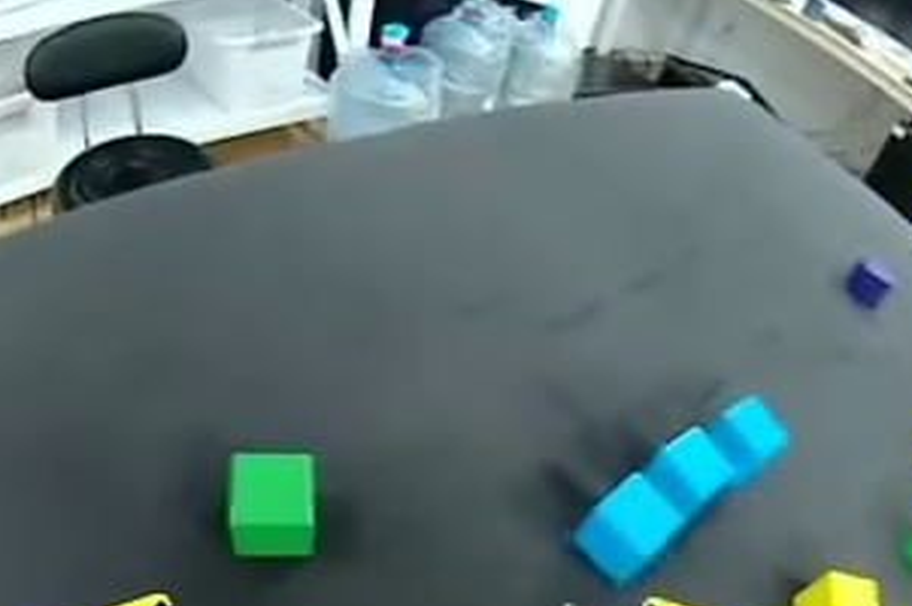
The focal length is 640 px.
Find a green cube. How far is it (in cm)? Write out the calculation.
Position in the image: (271, 501)
Edge pixels: (271, 452), (271, 559)
Apparent size = 559 − 452 = 107 px
Actual size ≈ 4.1 cm
Distance from the camera = focal length × actual size ÷ apparent size = 640 × 4.1 ÷ 107 = 24.5 cm
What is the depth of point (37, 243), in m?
0.330
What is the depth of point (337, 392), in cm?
29.9
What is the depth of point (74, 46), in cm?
89.8
